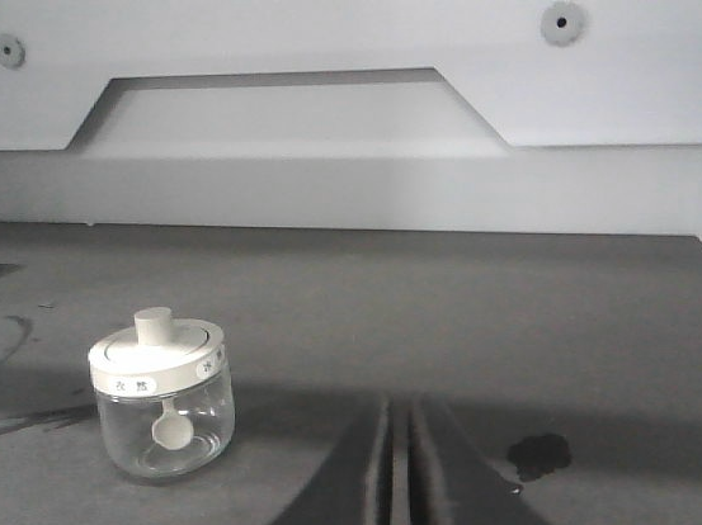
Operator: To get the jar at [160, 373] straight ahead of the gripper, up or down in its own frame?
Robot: down
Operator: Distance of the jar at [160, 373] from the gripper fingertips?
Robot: 28.5 centimeters
